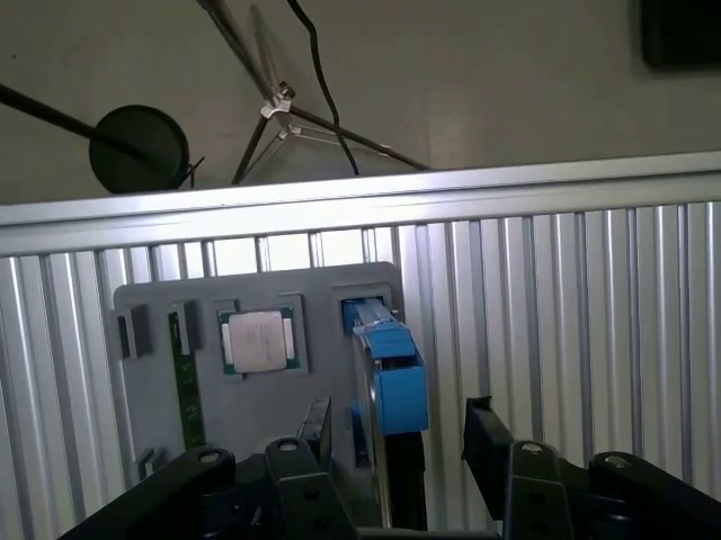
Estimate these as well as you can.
[request] which is nearer, the disk located at [388, 370] or the point at [82, 50]
[reply] The disk located at [388, 370]
[request] How far back from the lens is the point at [686, 492]?
[reply] Around 9.4 centimeters
[request] The point at [433, 190] vs the point at [192, 455], which is nearer the lens?
[reply] The point at [192, 455]
[request] What's the as-the-crow-flies distance from the disk located at [388, 370] to the point at [192, 455]?
[reply] Around 8.4 centimeters
